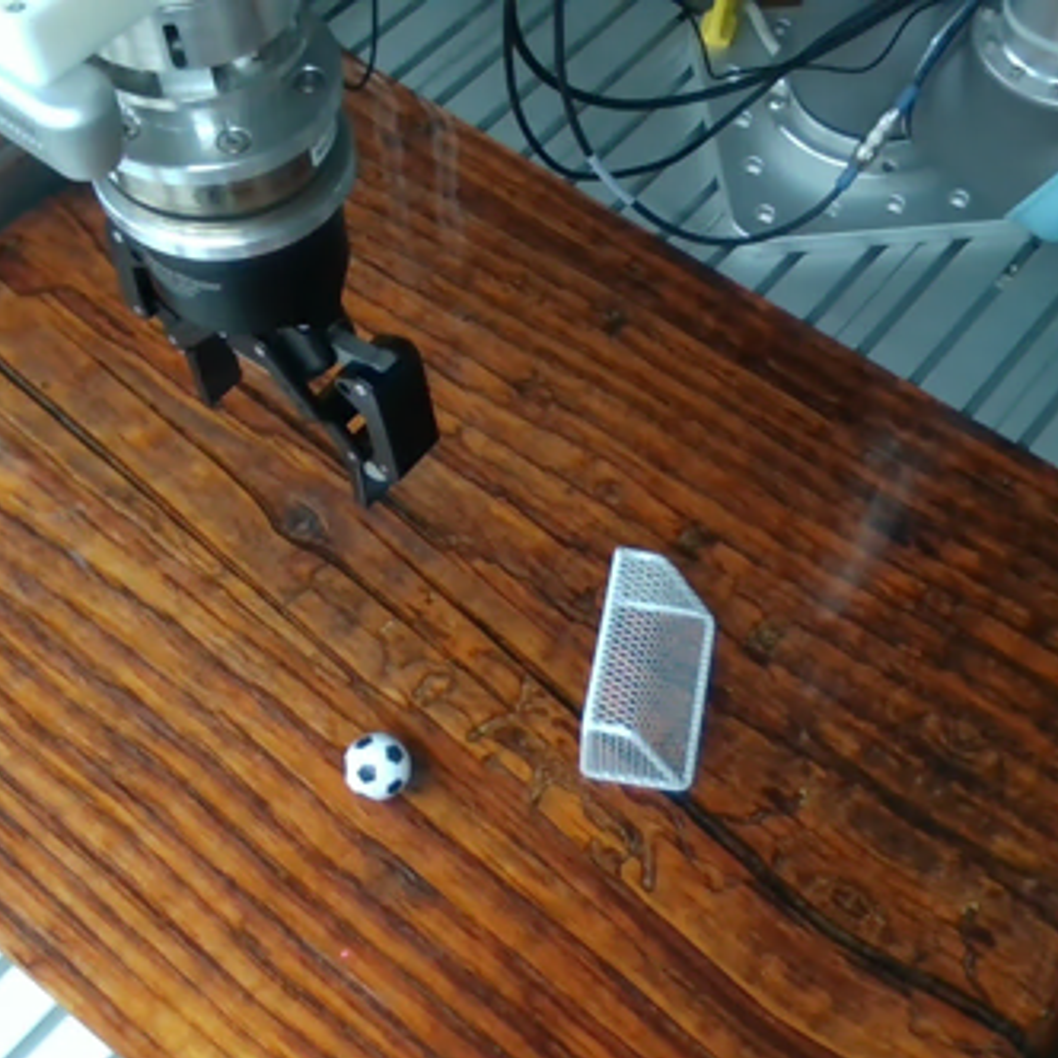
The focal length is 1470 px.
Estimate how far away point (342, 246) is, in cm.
53.7
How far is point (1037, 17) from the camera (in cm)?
79.9
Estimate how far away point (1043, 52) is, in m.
0.814
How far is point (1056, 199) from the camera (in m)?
0.870
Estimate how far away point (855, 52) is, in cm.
93.4
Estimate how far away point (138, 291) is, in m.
0.610
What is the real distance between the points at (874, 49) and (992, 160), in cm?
10.7
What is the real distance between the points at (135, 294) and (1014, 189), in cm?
54.2
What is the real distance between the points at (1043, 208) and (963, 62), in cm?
10.1
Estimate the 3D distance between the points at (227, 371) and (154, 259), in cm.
14.1
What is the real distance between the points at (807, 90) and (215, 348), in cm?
52.4
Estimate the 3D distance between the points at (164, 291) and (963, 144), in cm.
56.3
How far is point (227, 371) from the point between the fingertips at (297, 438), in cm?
4.5
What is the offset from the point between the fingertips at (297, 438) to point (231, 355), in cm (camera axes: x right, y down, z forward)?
-3.0, -3.7, 0.2
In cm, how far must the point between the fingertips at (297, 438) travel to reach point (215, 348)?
5.2
